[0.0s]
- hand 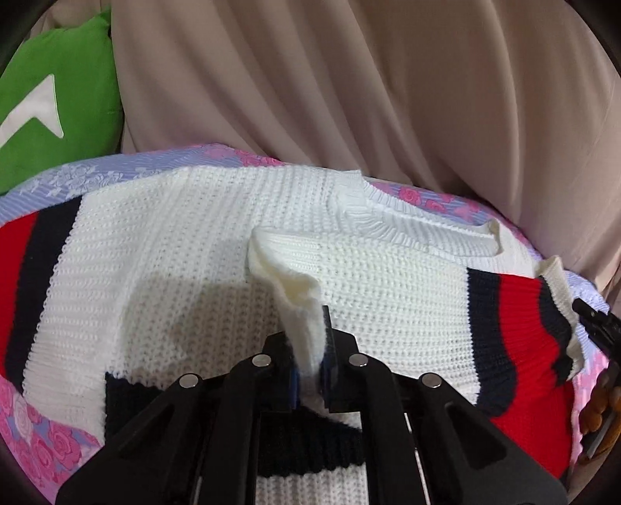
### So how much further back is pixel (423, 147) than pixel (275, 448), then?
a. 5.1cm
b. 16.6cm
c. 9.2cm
b

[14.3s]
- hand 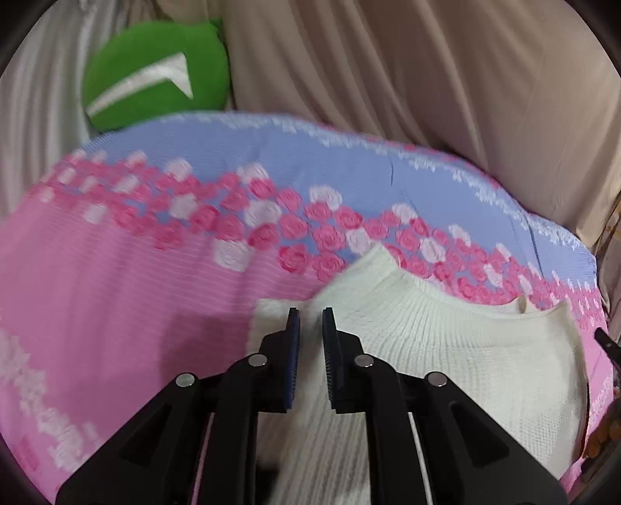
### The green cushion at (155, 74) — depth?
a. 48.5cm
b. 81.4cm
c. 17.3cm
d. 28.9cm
d

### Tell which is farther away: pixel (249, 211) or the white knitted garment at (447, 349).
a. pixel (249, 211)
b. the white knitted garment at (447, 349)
a

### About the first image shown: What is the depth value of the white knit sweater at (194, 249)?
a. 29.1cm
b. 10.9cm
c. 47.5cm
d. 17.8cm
b

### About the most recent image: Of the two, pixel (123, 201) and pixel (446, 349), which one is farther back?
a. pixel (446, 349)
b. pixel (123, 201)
b

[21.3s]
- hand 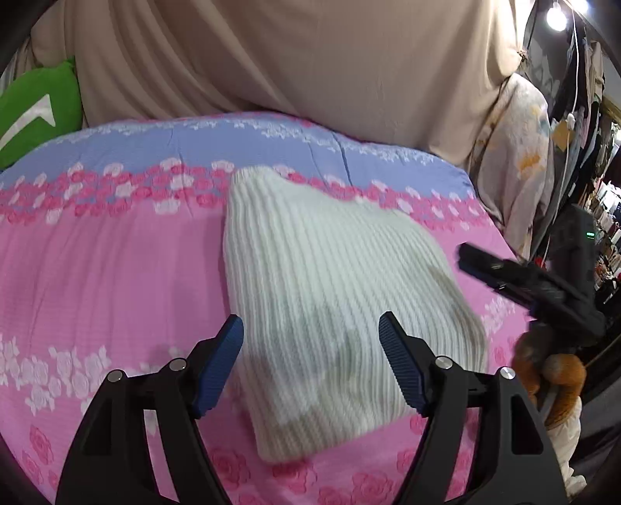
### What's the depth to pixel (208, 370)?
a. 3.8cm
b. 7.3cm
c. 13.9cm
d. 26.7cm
b

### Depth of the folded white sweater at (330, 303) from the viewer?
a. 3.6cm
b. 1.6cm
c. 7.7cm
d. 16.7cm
d

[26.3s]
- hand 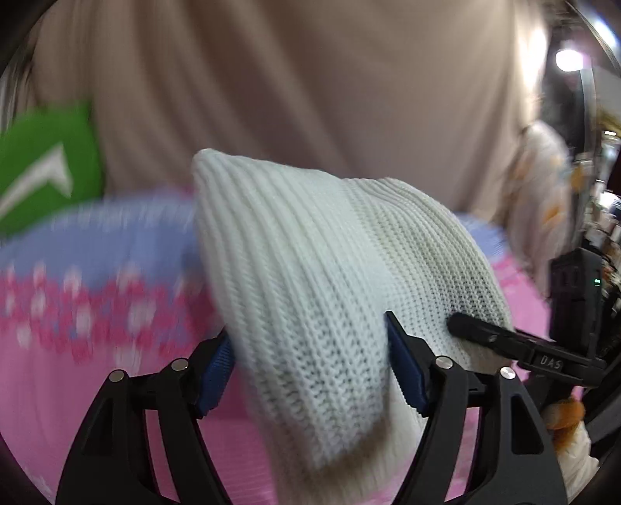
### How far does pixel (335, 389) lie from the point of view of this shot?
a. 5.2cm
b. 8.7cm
b

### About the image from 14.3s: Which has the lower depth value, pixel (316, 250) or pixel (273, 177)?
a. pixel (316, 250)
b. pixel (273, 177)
a

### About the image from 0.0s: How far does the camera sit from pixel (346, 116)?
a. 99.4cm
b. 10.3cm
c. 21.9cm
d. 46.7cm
c

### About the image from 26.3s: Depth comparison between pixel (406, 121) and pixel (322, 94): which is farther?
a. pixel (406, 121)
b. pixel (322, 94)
a

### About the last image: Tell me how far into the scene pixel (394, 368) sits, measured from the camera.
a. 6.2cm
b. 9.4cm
b

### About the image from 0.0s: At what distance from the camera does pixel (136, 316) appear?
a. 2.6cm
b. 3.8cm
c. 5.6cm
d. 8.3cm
d

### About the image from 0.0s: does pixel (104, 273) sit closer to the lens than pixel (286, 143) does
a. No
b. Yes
b

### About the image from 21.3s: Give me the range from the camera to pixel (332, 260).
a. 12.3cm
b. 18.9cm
b

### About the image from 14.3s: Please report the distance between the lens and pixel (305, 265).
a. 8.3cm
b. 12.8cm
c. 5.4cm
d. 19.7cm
d

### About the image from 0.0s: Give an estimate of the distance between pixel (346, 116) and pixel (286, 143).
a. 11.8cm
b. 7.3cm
b

